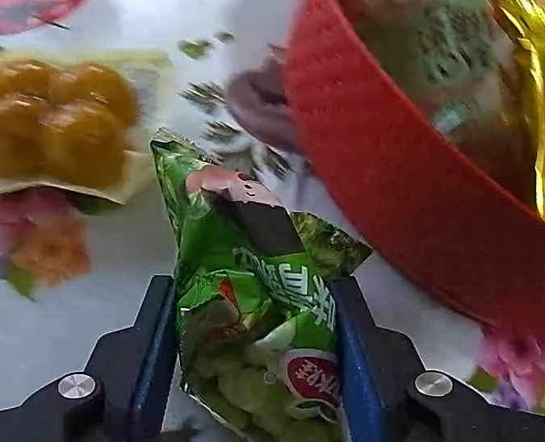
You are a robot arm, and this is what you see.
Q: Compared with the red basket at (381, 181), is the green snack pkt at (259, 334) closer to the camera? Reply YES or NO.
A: YES
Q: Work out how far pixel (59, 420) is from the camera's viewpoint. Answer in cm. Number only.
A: 7
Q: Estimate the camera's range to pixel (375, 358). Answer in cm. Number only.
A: 9
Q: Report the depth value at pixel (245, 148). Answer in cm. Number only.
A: 17
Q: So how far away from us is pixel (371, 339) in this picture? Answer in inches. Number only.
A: 4
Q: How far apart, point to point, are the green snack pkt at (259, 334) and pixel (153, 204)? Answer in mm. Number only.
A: 68
